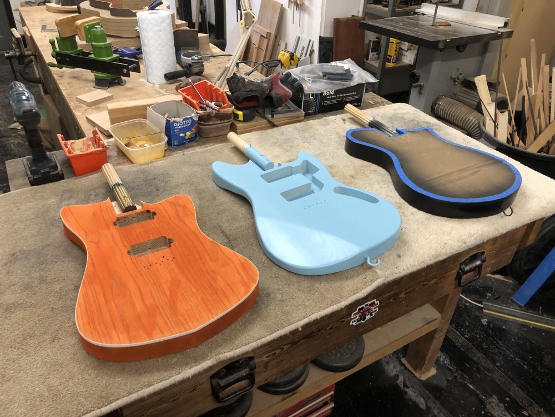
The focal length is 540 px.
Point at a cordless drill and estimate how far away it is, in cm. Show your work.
Pixel: (30, 123)
Edges: (15, 81), (46, 182)
Apparent size = √((46 - 15)² + (182 - 81)²) = 106 px
Actual size ≈ 24.3 cm
Distance from the camera = focal length × actual size / apparent size = 540 × 24.3 / 106 = 123.8 cm
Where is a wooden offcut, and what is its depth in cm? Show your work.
Pixel: (135, 108)
Edges: (109, 115), (180, 95)
Apparent size = √((180 - 109)² + (115 - 95)²) = 74 px
Actual size ≈ 20.1 cm
Distance from the camera = focal length × actual size / apparent size = 540 × 20.1 / 74 = 146.7 cm
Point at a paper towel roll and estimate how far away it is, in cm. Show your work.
Pixel: (156, 43)
Edges: (154, 10), (160, 83)
Apparent size = √((160 - 154)² + (83 - 10)²) = 73 px
Actual size ≈ 24.3 cm
Distance from the camera = focal length × actual size / apparent size = 540 × 24.3 / 73 = 179.8 cm
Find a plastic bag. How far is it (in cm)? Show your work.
Pixel: (326, 85)
Edges: (295, 77), (372, 75)
Apparent size = √((372 - 295)² + (77 - 75)²) = 77 px
Actual size ≈ 23.6 cm
Distance from the camera = focal length × actual size / apparent size = 540 × 23.6 / 77 = 165.5 cm
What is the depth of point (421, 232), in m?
1.142
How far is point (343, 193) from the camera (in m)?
1.179
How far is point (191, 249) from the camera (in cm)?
104.1
